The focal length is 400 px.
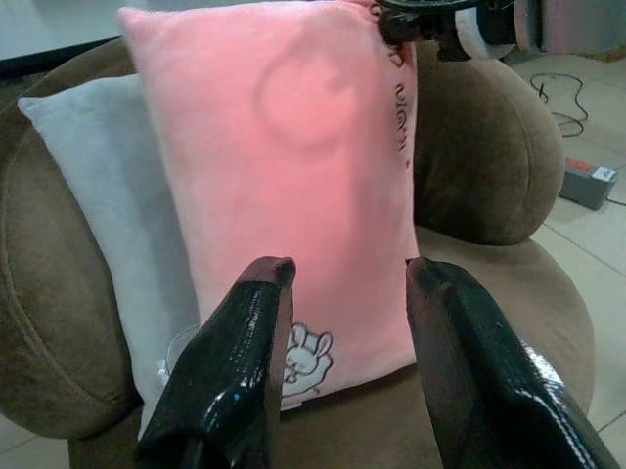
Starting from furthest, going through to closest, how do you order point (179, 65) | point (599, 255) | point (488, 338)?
point (599, 255), point (179, 65), point (488, 338)

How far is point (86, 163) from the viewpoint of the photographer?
0.428 metres

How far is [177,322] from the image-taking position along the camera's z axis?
421 millimetres

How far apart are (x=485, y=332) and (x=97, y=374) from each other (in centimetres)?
47.9

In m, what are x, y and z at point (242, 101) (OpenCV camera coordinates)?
(-0.063, -0.112, 0.325)

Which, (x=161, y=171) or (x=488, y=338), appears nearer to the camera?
(x=488, y=338)

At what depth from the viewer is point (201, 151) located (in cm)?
33.0

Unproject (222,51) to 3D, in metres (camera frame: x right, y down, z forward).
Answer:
(-0.079, -0.153, 0.322)

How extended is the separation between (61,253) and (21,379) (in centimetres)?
13.0

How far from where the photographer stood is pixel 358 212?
1.207 feet

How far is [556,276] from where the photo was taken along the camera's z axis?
63.3 centimetres

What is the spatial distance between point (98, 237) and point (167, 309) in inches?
4.74

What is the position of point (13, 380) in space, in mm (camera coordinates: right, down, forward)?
(-304, 143, 391)

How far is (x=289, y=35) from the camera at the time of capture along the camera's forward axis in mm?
332

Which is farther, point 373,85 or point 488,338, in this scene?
point 373,85

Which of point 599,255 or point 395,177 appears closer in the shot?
point 395,177

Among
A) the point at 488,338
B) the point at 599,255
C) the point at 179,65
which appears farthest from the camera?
the point at 599,255

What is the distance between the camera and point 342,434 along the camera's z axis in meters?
0.450

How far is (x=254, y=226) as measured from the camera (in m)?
0.341

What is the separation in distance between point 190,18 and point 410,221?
281 mm

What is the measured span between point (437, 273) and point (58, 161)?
487 millimetres

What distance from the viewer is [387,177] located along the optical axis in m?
0.382

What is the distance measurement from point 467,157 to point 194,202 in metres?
0.477
